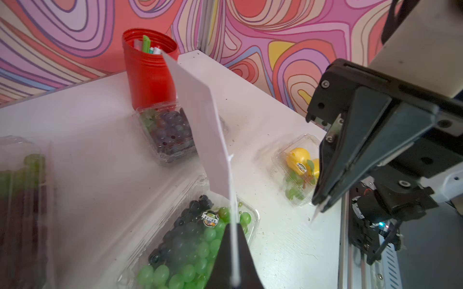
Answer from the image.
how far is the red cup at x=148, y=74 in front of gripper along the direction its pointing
29.3 centimetres.

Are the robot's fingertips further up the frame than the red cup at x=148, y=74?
No.

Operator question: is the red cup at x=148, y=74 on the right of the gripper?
No.

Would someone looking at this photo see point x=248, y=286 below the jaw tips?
Yes.

